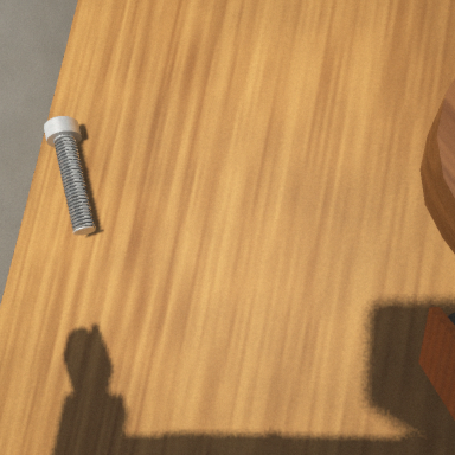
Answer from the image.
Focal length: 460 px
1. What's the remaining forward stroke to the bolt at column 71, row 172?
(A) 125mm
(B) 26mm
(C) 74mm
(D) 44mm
(C) 74mm
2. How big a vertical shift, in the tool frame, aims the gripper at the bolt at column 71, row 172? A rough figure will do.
Up by 16mm.
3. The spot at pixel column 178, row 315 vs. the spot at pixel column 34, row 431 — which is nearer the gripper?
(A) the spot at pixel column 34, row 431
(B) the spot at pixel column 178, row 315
(B) the spot at pixel column 178, row 315
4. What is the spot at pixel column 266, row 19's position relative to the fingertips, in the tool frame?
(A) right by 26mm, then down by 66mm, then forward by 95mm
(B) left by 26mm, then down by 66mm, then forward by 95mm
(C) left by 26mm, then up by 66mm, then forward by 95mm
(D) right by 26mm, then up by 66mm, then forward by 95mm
(D) right by 26mm, then up by 66mm, then forward by 95mm
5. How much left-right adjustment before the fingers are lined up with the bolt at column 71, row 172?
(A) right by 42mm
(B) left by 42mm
(B) left by 42mm
